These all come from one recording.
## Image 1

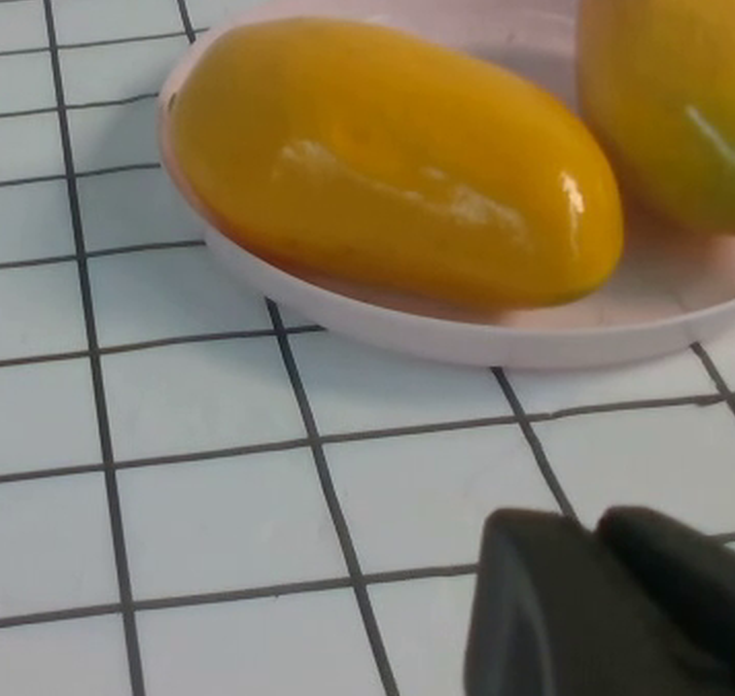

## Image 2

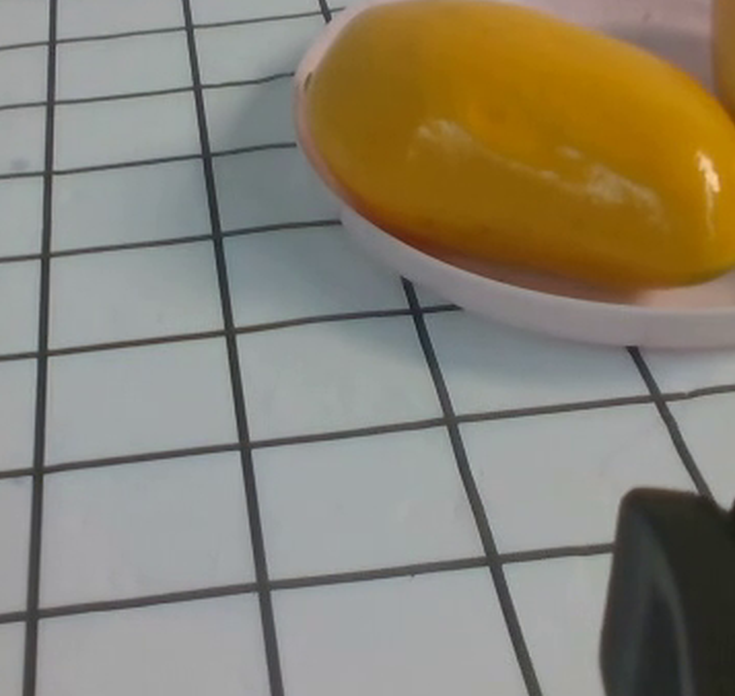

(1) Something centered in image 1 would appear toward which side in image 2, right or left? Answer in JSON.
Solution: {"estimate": "right"}
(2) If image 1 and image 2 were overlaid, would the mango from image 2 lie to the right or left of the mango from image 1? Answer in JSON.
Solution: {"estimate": "right"}
